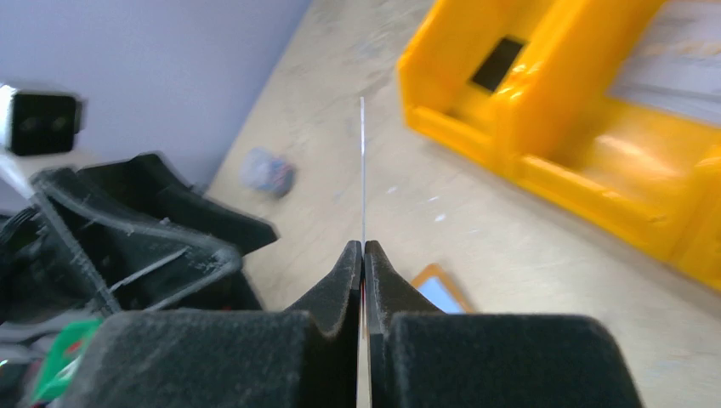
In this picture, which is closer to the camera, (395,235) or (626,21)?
(626,21)

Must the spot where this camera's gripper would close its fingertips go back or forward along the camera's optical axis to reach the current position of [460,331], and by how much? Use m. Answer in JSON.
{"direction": "back", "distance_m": 0.116}

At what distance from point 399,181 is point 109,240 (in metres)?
0.260

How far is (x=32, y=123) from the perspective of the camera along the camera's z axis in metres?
0.224

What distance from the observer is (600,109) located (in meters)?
0.274

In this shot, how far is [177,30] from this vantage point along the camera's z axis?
0.594 meters

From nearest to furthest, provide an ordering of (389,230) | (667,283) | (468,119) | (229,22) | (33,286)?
(667,283)
(33,286)
(468,119)
(389,230)
(229,22)

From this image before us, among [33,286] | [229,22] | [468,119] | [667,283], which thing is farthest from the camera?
[229,22]

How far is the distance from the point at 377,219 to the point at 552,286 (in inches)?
7.30

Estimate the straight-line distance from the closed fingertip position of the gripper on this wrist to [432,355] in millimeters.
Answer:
118

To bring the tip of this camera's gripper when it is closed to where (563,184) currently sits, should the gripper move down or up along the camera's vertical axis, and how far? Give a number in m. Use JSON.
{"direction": "up", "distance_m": 0.032}

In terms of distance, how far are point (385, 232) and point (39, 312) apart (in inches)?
11.17

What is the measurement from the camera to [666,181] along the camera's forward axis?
0.771ft

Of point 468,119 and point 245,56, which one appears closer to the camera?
point 468,119

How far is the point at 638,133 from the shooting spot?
0.253m

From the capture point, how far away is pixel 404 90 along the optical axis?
338 mm

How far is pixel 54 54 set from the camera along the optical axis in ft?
1.743

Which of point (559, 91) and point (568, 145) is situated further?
point (568, 145)

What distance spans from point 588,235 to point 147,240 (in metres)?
0.289

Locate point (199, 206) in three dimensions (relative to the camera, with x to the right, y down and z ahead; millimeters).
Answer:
(-118, -2, 259)

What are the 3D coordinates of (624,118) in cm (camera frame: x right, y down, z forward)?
(18.4, -6.6, 26.1)

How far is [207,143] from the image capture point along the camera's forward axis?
70.6 centimetres

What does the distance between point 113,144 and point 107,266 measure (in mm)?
515

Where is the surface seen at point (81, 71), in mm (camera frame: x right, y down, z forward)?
(-437, -211, 556)

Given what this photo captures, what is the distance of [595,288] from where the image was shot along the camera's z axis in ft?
0.811

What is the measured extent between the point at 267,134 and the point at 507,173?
1.456ft

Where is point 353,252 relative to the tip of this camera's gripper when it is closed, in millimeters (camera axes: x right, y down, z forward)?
(-3, -1, -23)
